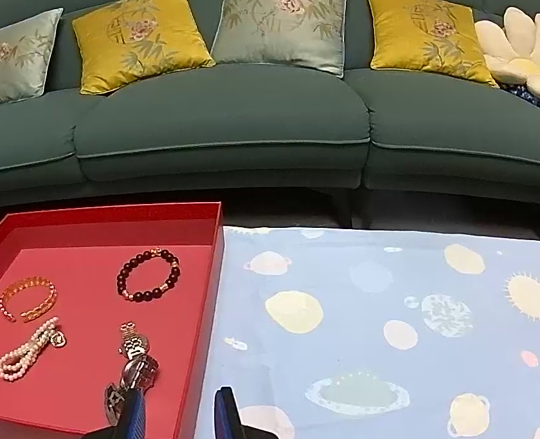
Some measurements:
sensor-to-point (83, 146) distance: 89.1 cm.
point (288, 415) z-depth: 23.6 cm.
line length point (175, 436) to point (360, 383): 14.2 cm.
point (175, 436) range from camera: 17.2 cm.
more remote of point (324, 273) and point (280, 223): Point (280, 223).
direct distance point (288, 415)–point (324, 273): 15.0 cm.
depth of point (360, 383): 25.9 cm.
